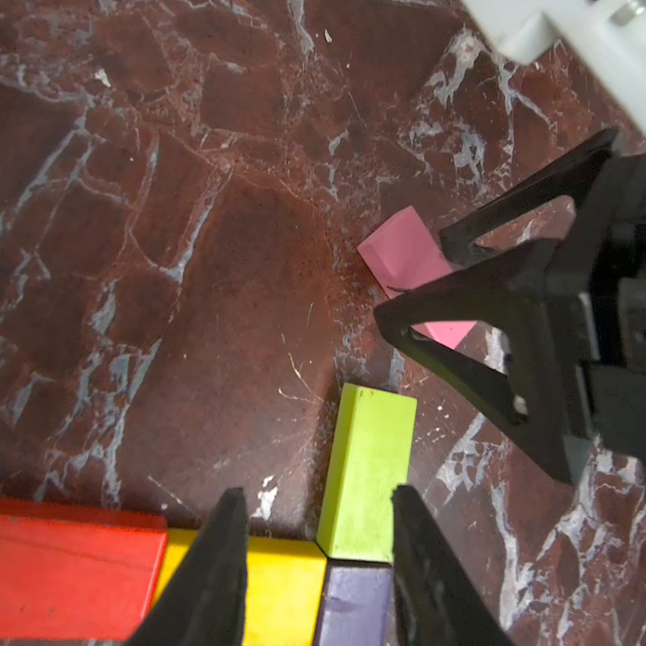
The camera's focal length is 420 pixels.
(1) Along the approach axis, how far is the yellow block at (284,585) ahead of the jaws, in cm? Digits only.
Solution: 2.4
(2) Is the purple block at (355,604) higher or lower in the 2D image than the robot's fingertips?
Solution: lower
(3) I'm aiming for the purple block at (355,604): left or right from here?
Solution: right
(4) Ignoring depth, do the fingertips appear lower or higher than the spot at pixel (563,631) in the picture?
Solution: higher
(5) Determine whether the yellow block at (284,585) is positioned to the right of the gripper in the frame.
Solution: no
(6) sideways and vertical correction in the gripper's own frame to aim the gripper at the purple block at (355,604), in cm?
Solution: 1.4 right and 9.0 down
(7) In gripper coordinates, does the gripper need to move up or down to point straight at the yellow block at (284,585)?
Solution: down
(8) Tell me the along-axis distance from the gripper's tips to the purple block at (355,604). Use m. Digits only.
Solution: 0.026
